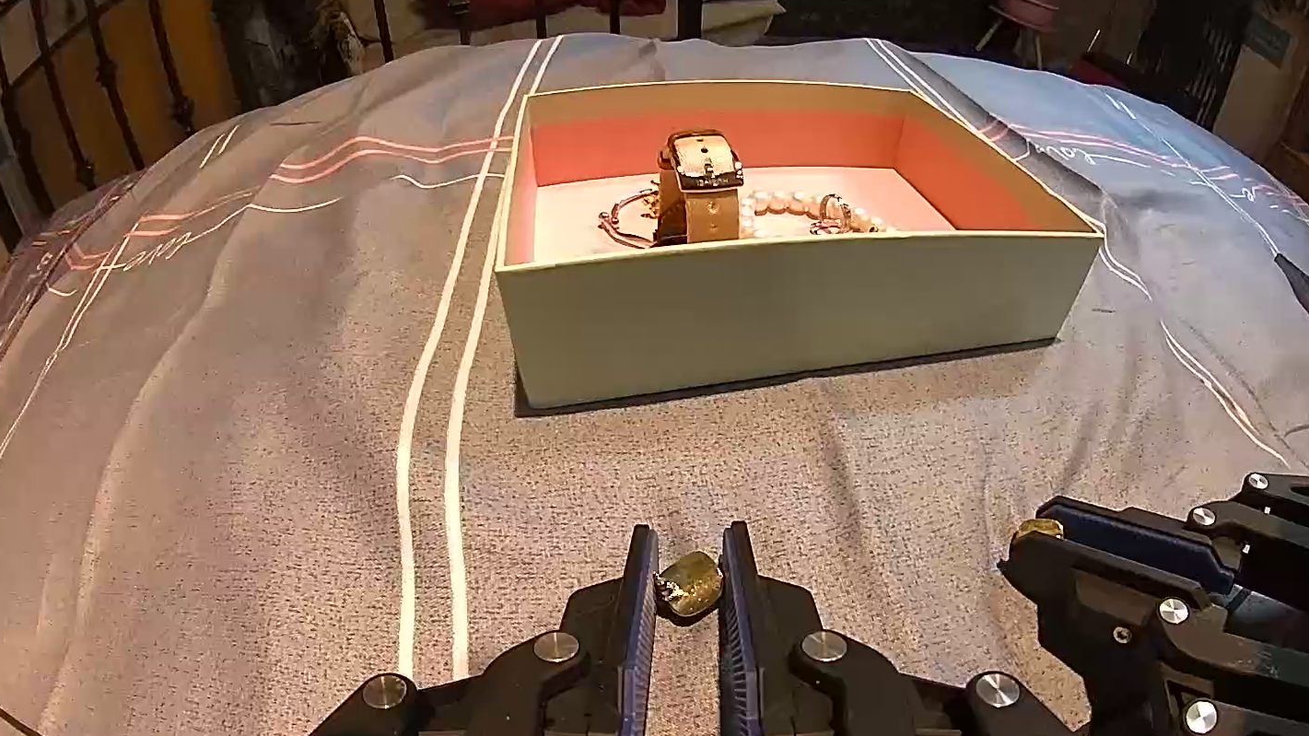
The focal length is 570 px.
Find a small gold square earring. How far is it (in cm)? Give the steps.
Pixel: (691, 587)
Edges: (674, 562), (708, 609)
Size in the image = √((708 - 674)² + (609 - 562)²) = 58 px
Actual size ≈ 1.3 cm
Distance = focal length · actual size / size in the image = 570 · 1.3 / 58 = 12.8 cm
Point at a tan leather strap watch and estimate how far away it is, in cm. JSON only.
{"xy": [702, 189], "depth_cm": 15.8}
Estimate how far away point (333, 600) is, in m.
0.11
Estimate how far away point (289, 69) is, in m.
1.36
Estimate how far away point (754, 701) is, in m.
0.07
